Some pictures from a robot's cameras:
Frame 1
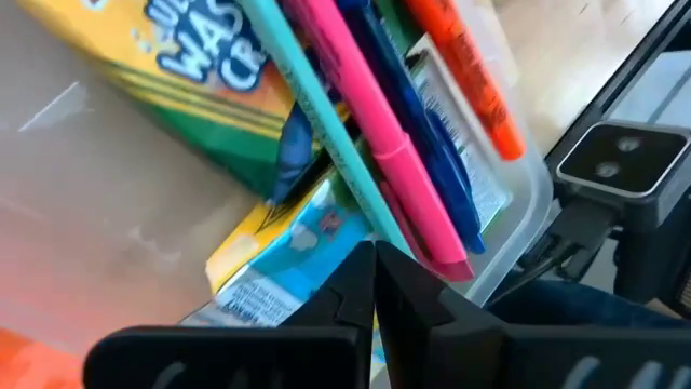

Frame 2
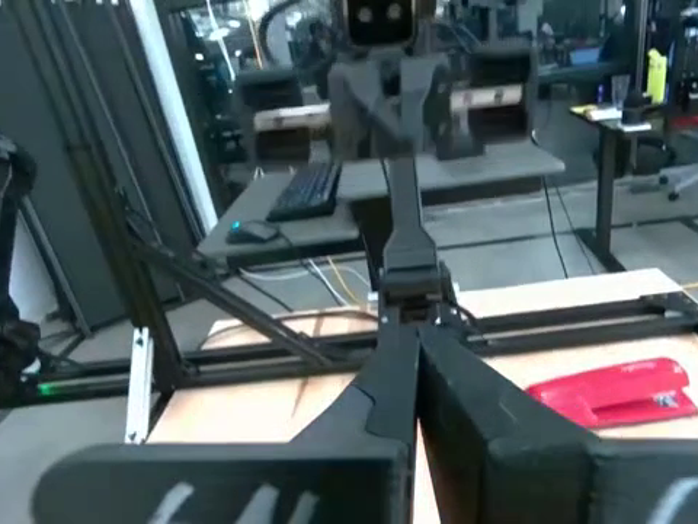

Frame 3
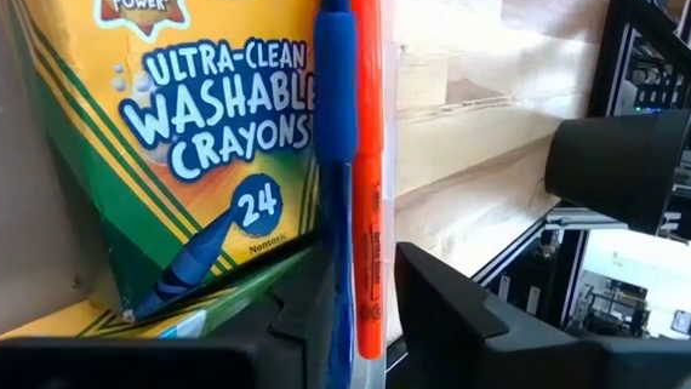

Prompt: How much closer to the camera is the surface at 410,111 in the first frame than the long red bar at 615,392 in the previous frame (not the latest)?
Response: 37.2 centimetres

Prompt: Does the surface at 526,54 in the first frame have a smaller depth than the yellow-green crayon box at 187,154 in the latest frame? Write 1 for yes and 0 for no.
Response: 0

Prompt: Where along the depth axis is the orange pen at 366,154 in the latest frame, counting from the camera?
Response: roughly 11.0 centimetres

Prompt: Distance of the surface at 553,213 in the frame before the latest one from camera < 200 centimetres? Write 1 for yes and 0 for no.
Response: 0

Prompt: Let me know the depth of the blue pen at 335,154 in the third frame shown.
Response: roughly 10.5 centimetres

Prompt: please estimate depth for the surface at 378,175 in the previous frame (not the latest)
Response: roughly 102.7 centimetres

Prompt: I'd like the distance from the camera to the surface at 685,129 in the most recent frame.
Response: roughly 35.3 centimetres

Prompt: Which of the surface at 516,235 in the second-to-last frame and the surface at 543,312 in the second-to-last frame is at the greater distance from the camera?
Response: the surface at 516,235 in the second-to-last frame

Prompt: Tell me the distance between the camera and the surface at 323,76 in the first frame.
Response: roughly 9.2 centimetres

